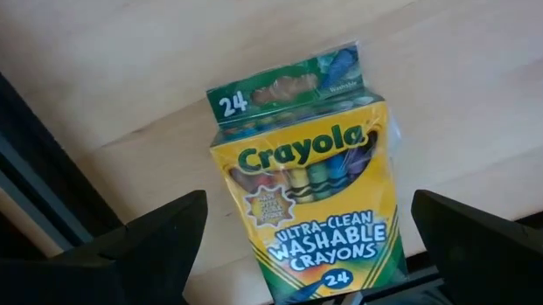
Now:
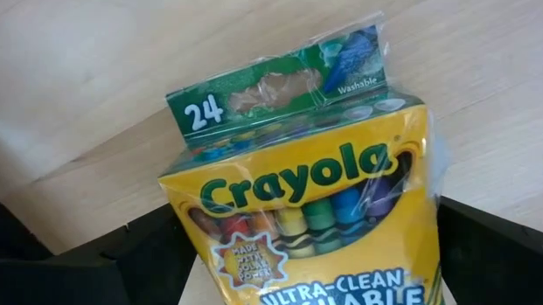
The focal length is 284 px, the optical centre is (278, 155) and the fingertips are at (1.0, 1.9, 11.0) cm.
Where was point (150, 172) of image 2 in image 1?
[187, 147]
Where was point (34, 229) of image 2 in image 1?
[98, 187]
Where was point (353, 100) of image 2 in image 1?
[340, 97]
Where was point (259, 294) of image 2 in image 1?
[274, 230]
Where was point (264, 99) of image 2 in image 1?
[278, 94]
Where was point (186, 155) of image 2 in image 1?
[224, 133]
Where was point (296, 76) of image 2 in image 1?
[301, 79]
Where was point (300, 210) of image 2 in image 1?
[304, 170]
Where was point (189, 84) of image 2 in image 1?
[223, 83]
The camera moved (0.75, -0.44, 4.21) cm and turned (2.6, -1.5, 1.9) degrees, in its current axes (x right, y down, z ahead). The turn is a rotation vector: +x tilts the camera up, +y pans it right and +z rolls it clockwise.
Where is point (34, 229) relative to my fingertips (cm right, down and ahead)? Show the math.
In image 1: (98, 187)
Lens distortion: small
With the camera's turn undone = (98, 187) rotated by (-2.6, 1.5, -1.9) degrees = (108, 205)
Parallax in x = 108 - 34 = 74 px
Pixels from centre = 108 - 278 = -170 px
Depth = (focal length × move right - pixels from centre × move ahead) / parallax = (284 × 0.75 - (-170) × 4.21) / 74 = (213 - (-715.7)) / 74 = 928.7 / 74 = 12.6 cm
Right of the camera ≈ -11.0 cm
Down from the camera ≈ 3.4 cm
Offset = (right, down, depth) - fingertips = (-11.0, 3.4, 12.6) - (1.0, 1.9, 11.0) = (-12.0, 1.5, 1.6) cm
Would closing now pinch that exact spot? no
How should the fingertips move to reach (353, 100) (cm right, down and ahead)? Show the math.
In image 1: (340, 97)
Lens distortion: small
With the camera's turn undone = (340, 97) rotated by (-2.6, 1.5, -1.9) degrees = (346, 108)
Parallax in y = 108 - 100 = 8 px, too small to triangulate
Estimated depth ≈ 9.1 cm
Right of the camera = (x - centre x) × depth / focal length = (353 - 278) × 9.1 / 284 = 2.4 cm
Down from the camera = (y - centre y) × depth / focal length = (100 - 155) × 9.1 / 284 = -1.8 cm
Offset = (right, down, depth) - fingertips = (2.4, -1.8, 9.1) - (1.0, 1.9, 11.0) = (1.4, -3.7, -1.9) cm
Would closing now pinch that exact spot? no
